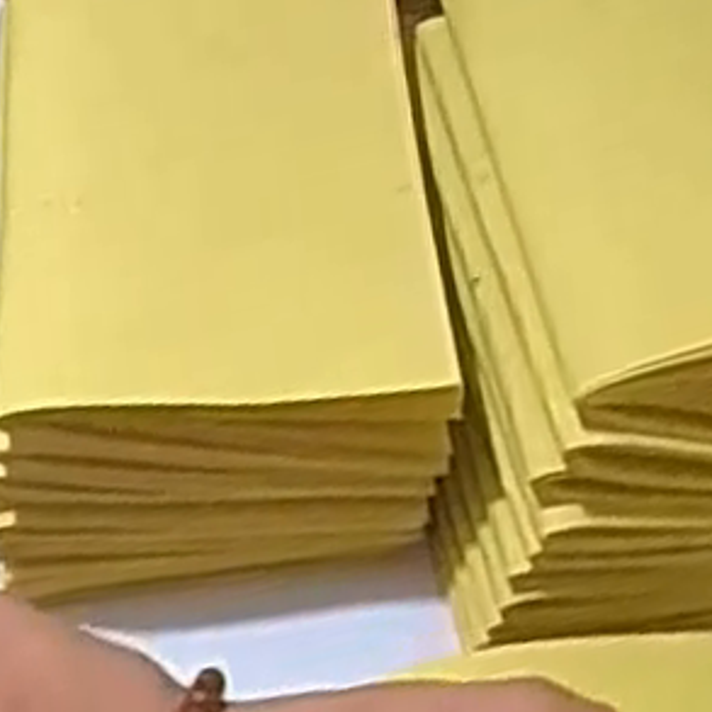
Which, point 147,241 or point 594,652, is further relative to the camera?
point 147,241

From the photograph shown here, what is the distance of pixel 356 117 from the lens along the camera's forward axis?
1.735ft

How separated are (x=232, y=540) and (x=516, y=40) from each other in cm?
16.3

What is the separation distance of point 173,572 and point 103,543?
0.089 feet

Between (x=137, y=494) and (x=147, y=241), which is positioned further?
(x=147, y=241)

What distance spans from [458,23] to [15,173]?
0.156 meters

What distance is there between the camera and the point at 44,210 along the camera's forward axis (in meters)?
0.543

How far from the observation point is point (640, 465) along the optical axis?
0.405 m

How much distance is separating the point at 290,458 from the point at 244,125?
150 mm

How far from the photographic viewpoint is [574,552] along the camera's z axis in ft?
1.406

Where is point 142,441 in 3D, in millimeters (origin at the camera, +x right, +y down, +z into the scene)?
(-53, 21, 408)

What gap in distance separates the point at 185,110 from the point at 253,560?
15.0cm

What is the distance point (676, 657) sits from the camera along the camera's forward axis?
0.417 m

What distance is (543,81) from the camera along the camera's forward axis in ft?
1.519

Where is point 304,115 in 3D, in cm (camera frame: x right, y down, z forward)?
(-1.6, -7.8, 52.9)

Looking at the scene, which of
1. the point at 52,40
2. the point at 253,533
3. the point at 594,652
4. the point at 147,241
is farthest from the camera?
the point at 147,241

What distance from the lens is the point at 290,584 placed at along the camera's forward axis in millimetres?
482

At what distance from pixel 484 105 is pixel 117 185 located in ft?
0.450

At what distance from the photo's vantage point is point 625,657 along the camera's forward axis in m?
0.411

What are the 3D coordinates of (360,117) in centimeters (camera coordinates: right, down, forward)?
(0.2, -7.7, 52.9)

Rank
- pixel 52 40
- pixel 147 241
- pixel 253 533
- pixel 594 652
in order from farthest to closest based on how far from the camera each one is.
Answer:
pixel 147 241 > pixel 52 40 > pixel 253 533 > pixel 594 652

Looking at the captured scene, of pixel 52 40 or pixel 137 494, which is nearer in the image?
pixel 137 494

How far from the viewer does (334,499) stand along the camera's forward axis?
442 millimetres
